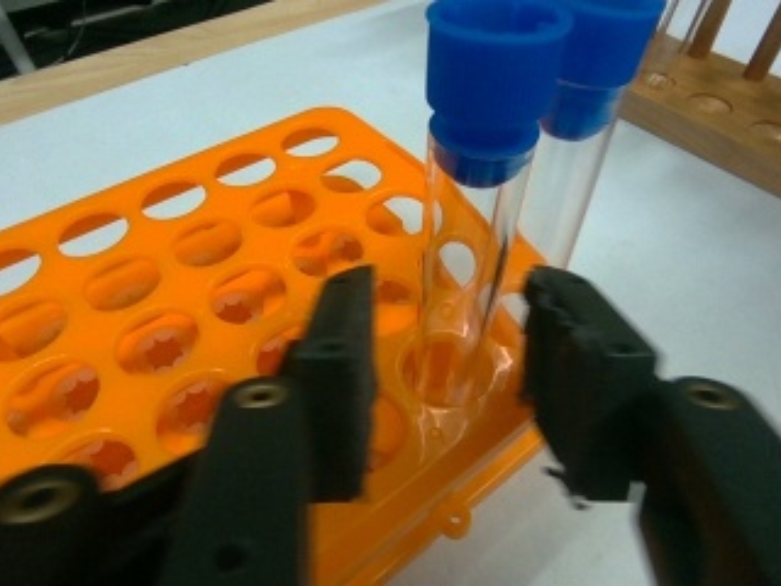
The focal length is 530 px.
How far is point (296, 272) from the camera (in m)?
0.129
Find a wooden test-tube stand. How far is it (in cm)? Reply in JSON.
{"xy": [762, 128], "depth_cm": 23.2}
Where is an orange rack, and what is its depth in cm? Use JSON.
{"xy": [76, 330], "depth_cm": 11.8}
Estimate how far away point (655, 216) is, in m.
0.215
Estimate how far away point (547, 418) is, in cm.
8.5
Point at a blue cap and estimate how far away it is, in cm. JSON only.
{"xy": [494, 37], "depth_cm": 5.5}
